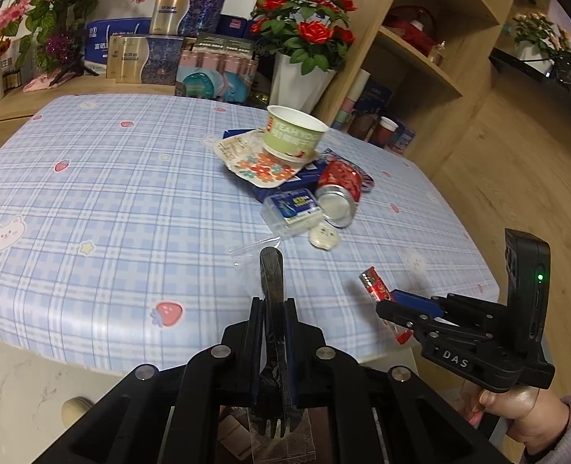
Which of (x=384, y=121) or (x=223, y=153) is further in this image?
(x=384, y=121)

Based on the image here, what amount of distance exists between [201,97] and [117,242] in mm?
493

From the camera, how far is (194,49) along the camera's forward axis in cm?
54.4

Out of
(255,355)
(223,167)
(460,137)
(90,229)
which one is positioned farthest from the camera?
(460,137)

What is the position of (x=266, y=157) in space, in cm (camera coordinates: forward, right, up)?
(34.3, -2.6, 10.7)

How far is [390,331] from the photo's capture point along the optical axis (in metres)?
0.28

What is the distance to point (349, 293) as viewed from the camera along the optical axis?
29.3cm

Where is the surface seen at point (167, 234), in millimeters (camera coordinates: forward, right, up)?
(252, -131, -2)

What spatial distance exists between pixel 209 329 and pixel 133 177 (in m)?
0.23

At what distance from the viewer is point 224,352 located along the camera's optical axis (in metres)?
0.07

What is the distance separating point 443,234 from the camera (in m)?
0.52

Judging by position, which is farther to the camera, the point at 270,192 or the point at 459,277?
the point at 459,277

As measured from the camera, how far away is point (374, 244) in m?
0.38

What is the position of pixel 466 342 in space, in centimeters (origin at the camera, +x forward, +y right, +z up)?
(13.2, 13.3, -7.8)

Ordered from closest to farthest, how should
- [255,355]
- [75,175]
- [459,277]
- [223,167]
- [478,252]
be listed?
[255,355] < [75,175] < [223,167] < [459,277] < [478,252]

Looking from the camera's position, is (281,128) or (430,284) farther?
(430,284)

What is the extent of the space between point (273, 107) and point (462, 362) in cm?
35.4

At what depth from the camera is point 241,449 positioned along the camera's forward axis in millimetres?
398

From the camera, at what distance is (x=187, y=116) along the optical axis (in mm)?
450

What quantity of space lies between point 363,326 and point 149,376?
25.8 cm

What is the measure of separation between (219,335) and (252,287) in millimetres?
63

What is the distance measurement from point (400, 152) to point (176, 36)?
0.91 m

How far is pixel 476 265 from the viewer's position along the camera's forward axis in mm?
508
